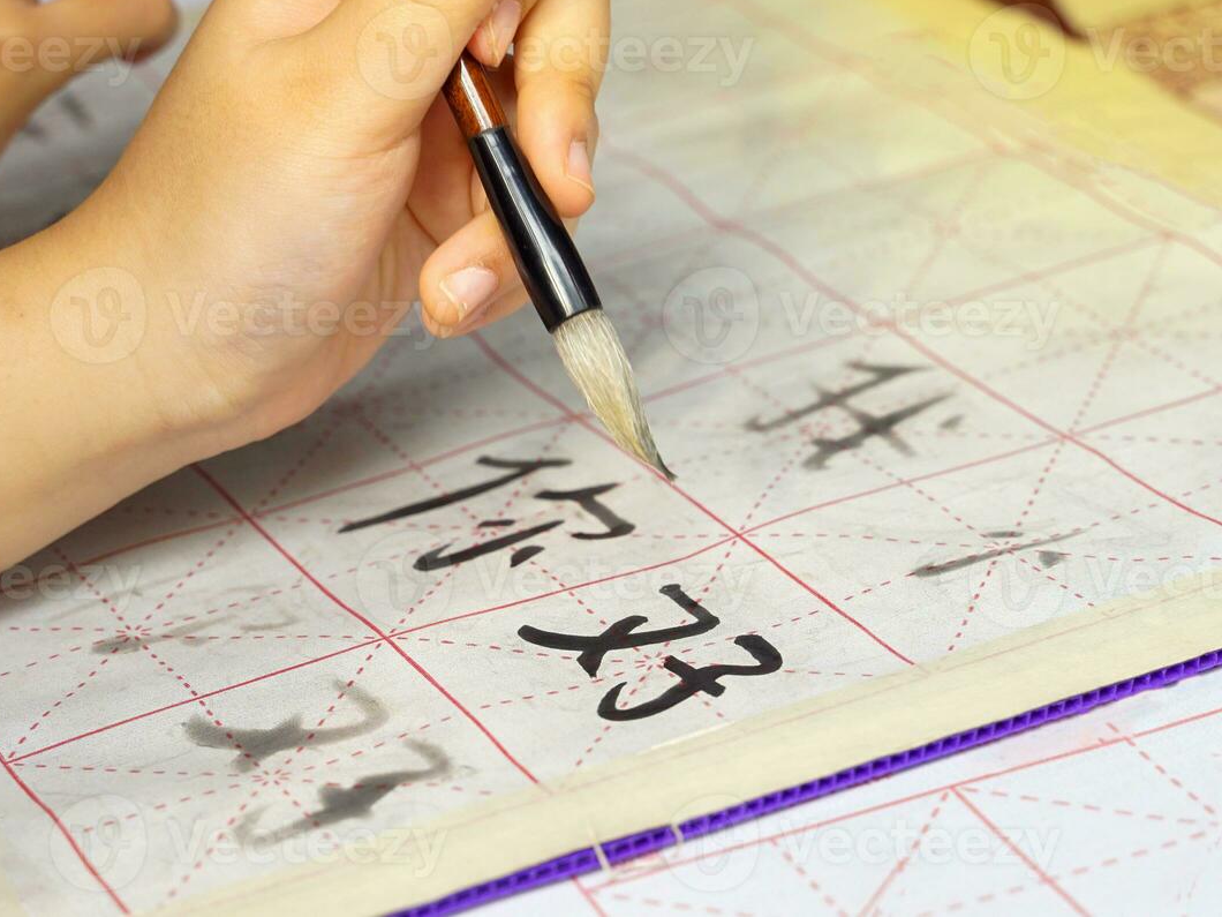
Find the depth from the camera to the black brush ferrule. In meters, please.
0.403 metres.
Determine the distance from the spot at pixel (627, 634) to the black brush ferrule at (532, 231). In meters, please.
0.072 metres.
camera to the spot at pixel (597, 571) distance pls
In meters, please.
0.422 metres.
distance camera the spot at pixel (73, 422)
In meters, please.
0.427 metres.
